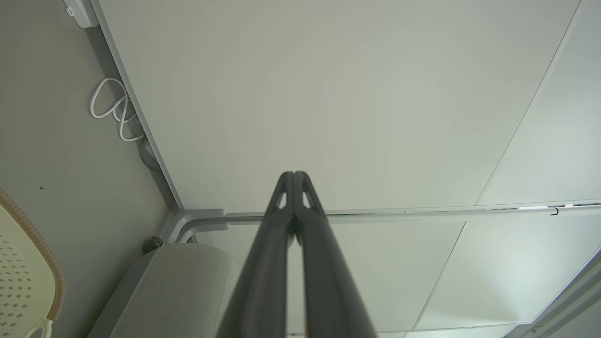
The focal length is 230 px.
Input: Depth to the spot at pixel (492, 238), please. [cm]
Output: About 101.9 centimetres
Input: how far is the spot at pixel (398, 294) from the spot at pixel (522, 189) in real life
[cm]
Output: About 82.4 centimetres
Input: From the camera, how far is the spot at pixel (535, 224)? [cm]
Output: About 97.3 centimetres
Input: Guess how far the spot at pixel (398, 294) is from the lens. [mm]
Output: About 1283 millimetres
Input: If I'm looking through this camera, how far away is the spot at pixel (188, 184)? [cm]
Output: About 84.6 centimetres
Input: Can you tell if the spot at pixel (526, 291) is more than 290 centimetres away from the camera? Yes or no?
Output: No
